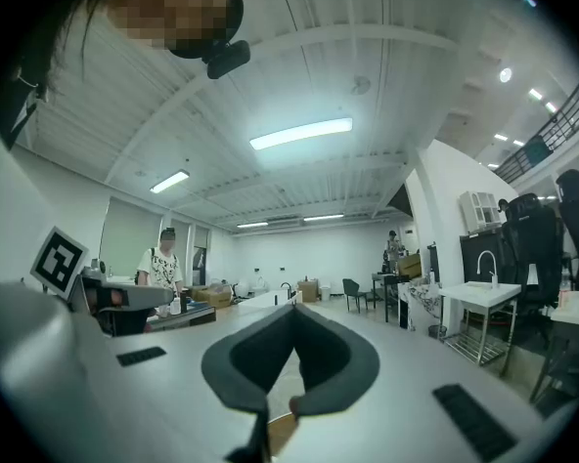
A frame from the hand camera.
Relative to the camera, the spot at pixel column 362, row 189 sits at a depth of 3185mm.
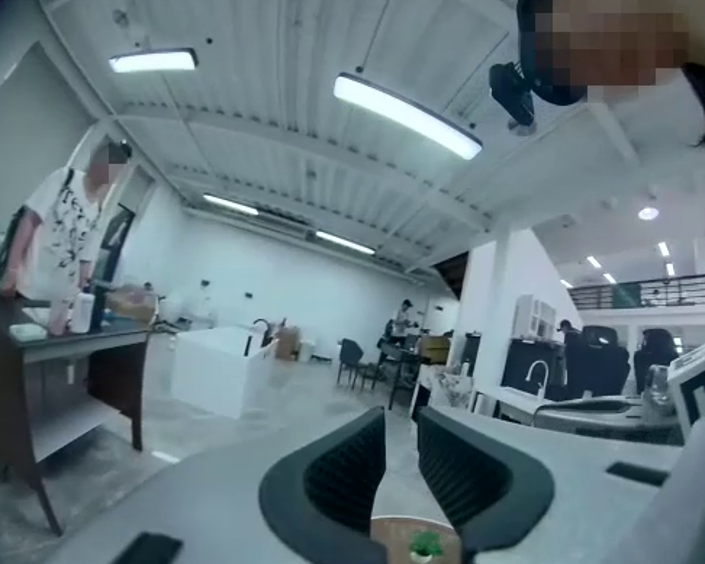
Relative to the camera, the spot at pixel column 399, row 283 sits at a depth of 4941mm.
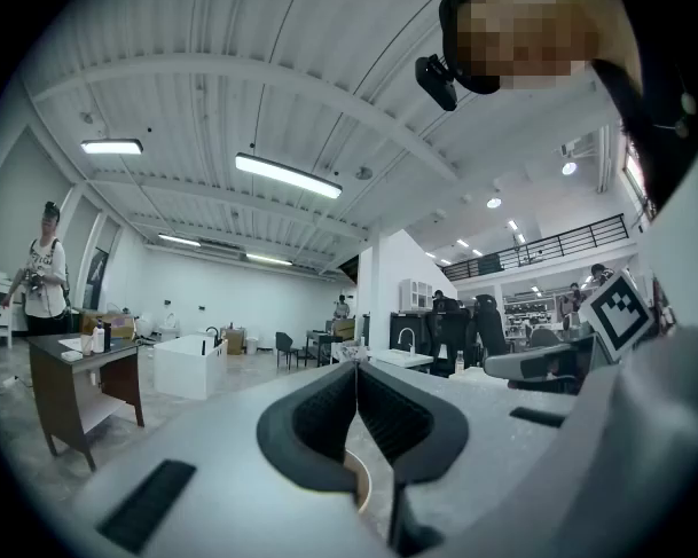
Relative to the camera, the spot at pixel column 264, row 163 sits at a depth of 1359mm.
